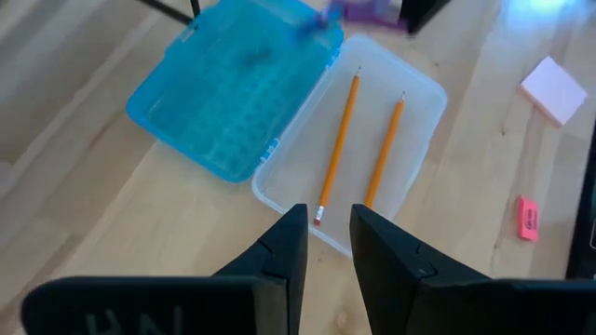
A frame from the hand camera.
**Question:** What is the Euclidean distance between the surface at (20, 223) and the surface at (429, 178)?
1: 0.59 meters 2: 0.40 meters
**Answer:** 2

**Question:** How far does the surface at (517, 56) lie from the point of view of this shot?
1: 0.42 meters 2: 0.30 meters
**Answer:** 1

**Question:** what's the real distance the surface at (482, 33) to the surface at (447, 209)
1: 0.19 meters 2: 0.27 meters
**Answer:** 2

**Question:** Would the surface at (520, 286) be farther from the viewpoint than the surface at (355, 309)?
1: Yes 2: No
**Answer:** 2

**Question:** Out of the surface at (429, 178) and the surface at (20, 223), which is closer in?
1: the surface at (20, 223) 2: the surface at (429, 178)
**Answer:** 1

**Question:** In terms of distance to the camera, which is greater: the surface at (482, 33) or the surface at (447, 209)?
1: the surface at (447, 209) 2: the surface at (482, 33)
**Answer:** 2

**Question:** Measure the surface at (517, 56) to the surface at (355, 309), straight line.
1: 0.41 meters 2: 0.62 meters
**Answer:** 1

